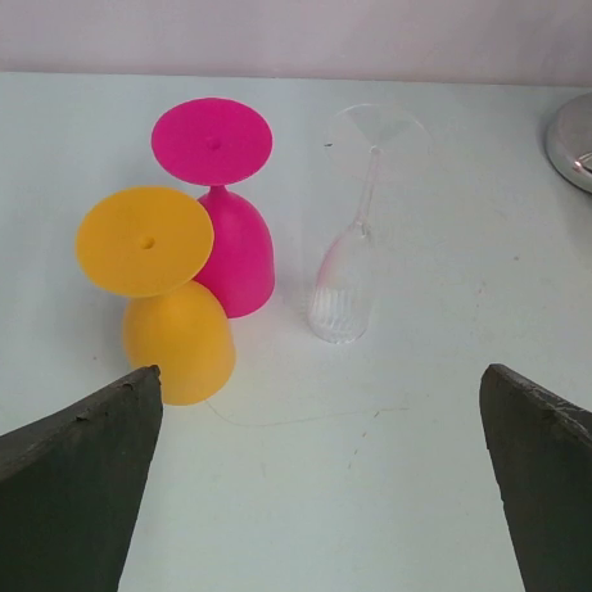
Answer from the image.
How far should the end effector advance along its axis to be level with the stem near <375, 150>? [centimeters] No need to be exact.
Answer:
Looks like 18cm.
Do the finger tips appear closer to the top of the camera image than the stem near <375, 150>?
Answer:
No.
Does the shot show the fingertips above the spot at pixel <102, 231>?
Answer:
No.
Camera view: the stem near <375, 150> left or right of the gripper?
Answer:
Right, that's it.
